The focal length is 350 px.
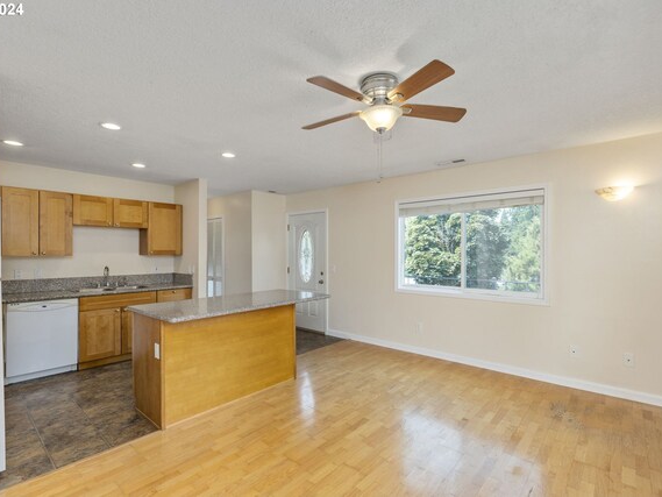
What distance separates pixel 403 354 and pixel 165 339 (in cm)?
299

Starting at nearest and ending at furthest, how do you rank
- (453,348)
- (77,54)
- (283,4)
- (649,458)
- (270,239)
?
(283,4) → (77,54) → (649,458) → (453,348) → (270,239)

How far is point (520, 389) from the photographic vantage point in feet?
11.1

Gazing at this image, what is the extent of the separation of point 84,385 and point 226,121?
307 centimetres

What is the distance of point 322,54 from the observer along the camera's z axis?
182 cm

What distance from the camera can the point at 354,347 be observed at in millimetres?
4940

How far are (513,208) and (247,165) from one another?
3175mm

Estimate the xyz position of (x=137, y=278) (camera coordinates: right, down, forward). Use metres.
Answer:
(-2.84, 0.44, 5.21)

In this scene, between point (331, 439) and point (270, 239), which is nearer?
point (331, 439)

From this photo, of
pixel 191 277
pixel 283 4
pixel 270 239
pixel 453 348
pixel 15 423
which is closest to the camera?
pixel 283 4

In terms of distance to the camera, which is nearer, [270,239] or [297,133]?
[297,133]

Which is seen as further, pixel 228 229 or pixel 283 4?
pixel 228 229

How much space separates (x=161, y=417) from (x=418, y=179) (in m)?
3.85

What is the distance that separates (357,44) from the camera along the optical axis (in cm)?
173

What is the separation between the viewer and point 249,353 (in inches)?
130

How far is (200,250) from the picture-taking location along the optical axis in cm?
507

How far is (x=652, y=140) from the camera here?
9.83ft

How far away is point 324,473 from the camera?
7.12ft

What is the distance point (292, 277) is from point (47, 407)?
373 centimetres

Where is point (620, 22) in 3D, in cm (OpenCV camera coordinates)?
(133, -104, 154)

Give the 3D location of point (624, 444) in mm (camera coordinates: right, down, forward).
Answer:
(2121, 1411, 2419)

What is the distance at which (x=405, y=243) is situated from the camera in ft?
16.0

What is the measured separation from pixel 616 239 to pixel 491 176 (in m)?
1.36
